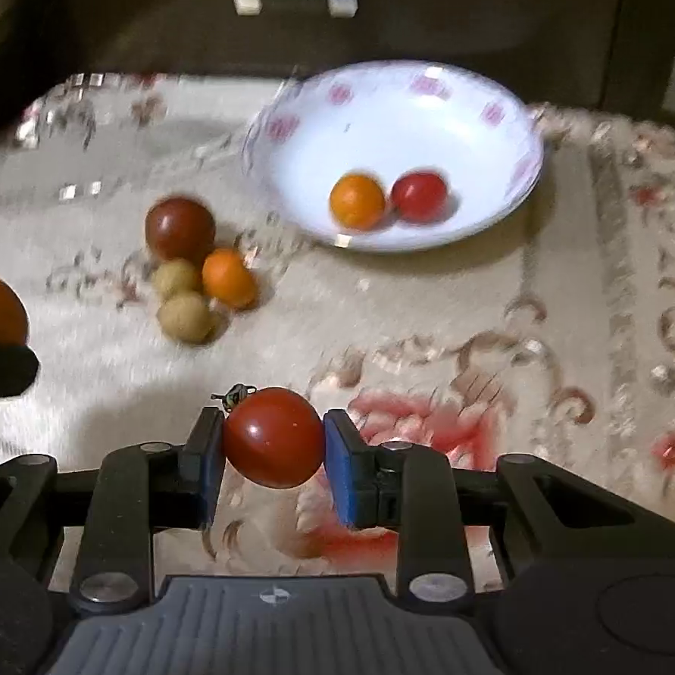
If y grows downward from the top of the photo, does the orange tomato @ (230,283) have a smaller y than the large dark tomato @ (273,434)?
yes
After a 90-degree counterclockwise rotation of the image, is the red tomato @ (420,195) positioned below or above the large dark tomato @ (273,434)?
above
To tow the large dark tomato @ (273,434) farther from the red tomato @ (420,195), which way should the robot drag it, right or left?
left
The orange tomato @ (230,283) would end up on which side, left or right, if the picture were turned through 360°?
left
In a y-up frame laid over the photo, is the y component of the offset vector from the large dark tomato @ (273,434) toward the orange tomato @ (230,283) positive or negative?
positive
